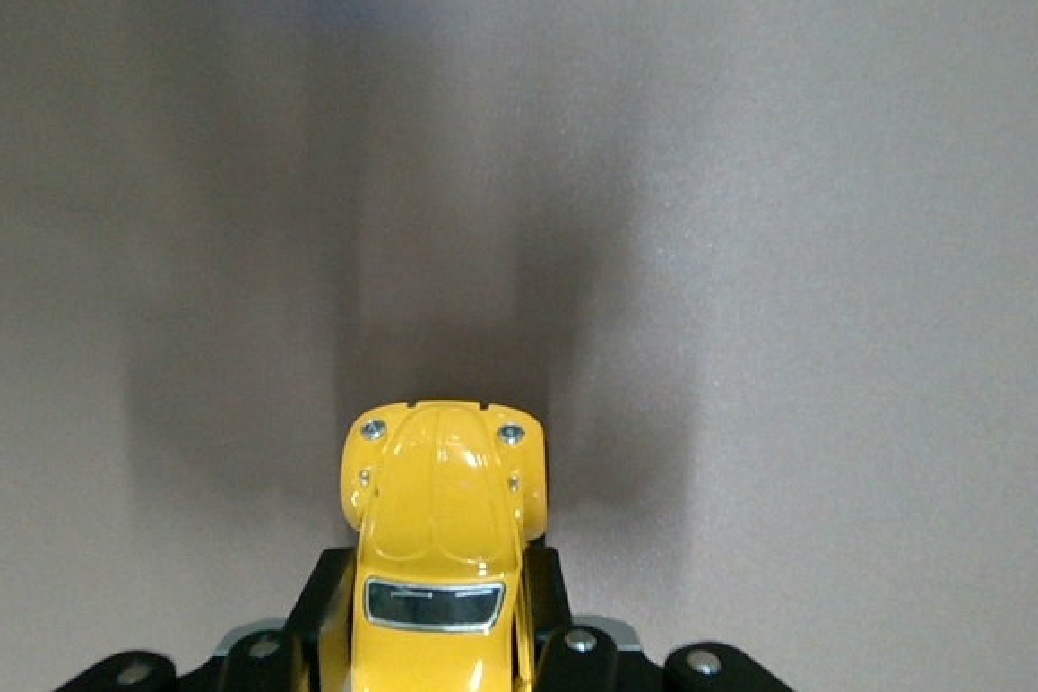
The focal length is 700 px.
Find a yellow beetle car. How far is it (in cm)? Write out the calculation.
Pixel: (443, 477)
Endpoints: (355, 579), (520, 579)
Size in the image = 520 - 355 = 165 px
True size ≈ 3.2 cm
Depth = focal length × true size / size in the image = 700 × 3.2 / 165 = 13.6 cm
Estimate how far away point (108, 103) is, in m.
0.164
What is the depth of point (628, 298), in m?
0.162
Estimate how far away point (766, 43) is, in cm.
15.3
